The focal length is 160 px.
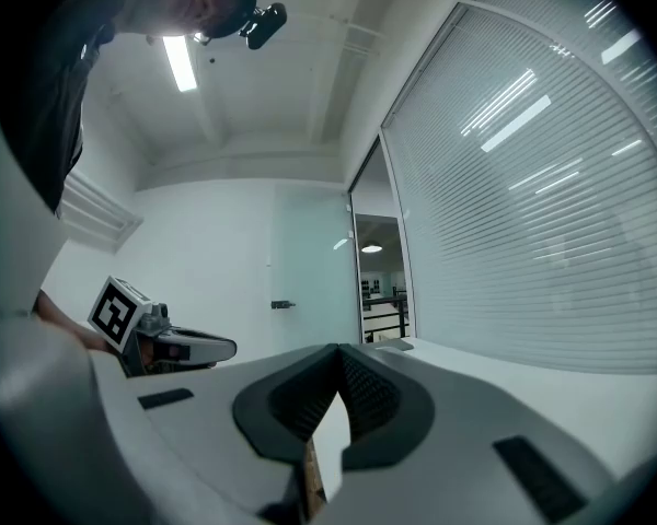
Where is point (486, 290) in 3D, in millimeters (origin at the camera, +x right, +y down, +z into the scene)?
(543, 96, 427)

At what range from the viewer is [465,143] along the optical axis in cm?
44.2

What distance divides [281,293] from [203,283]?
2.701 feet

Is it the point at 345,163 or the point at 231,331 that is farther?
the point at 345,163

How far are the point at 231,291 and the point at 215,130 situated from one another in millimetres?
2018

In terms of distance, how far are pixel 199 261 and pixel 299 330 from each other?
1232 mm

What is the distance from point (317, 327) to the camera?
1536 mm

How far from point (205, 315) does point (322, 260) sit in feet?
4.299

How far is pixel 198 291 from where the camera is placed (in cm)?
142.5

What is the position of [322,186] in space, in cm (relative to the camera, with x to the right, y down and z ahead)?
(-7.6, -89.4, 184.6)

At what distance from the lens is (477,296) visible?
1.512ft

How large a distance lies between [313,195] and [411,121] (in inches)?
49.26

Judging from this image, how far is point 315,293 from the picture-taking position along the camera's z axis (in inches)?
63.01

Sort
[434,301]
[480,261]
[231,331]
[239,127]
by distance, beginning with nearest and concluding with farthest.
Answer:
[480,261] < [434,301] < [231,331] < [239,127]

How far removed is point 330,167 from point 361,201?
61.8 centimetres

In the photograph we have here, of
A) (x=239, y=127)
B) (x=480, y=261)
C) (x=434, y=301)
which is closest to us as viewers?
(x=480, y=261)

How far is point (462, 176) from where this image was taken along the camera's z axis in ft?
1.621

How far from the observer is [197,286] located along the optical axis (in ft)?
4.697

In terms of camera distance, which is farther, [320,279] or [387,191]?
[387,191]

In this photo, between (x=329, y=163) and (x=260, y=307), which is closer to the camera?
(x=260, y=307)

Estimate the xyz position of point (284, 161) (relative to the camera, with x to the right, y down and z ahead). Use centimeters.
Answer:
(-57.7, -129.4, 190.6)

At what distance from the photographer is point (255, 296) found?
150.8cm

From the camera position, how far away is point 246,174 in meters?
1.777
